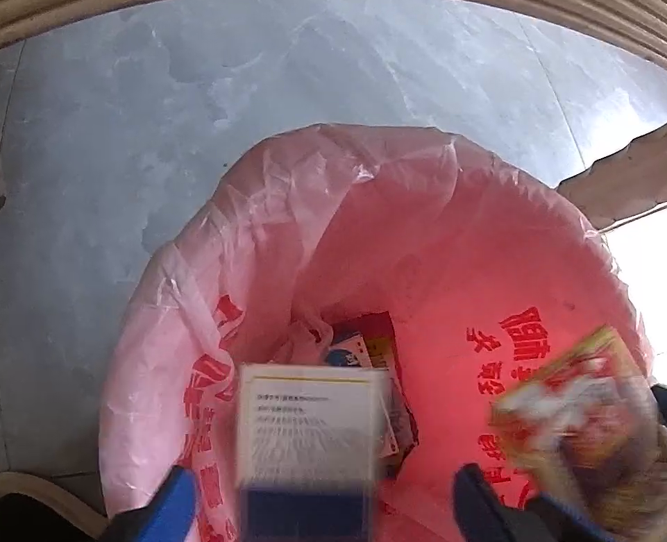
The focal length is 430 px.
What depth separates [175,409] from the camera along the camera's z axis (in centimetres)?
15.5

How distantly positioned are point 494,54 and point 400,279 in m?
0.524

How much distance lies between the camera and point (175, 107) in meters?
0.450

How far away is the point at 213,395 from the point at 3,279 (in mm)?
342

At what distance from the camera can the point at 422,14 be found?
57.7 centimetres

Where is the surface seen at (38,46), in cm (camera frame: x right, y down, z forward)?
(-40.4, -35.0, 43.9)

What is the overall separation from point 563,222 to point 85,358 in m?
0.411

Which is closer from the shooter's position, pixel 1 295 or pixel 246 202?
pixel 246 202

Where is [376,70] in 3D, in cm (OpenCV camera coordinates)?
(5.6, -26.9, 52.1)

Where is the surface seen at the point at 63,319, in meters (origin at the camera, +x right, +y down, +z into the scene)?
(-0.272, 0.037, 0.369)

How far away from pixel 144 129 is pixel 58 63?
197 millimetres

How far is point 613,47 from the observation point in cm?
72.0

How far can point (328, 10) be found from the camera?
538mm

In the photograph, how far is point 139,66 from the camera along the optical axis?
17.95 inches

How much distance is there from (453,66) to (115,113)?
45.1 cm

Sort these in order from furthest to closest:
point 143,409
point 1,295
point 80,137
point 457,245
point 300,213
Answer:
point 80,137 > point 1,295 > point 457,245 > point 300,213 > point 143,409

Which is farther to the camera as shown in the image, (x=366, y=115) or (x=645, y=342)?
(x=366, y=115)

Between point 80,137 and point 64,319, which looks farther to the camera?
point 80,137

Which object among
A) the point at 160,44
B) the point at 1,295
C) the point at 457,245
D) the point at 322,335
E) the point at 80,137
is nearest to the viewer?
the point at 457,245

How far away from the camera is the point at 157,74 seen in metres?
0.458

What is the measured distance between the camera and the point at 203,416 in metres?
0.202

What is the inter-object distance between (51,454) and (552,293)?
0.454m

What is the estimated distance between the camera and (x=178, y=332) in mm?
144
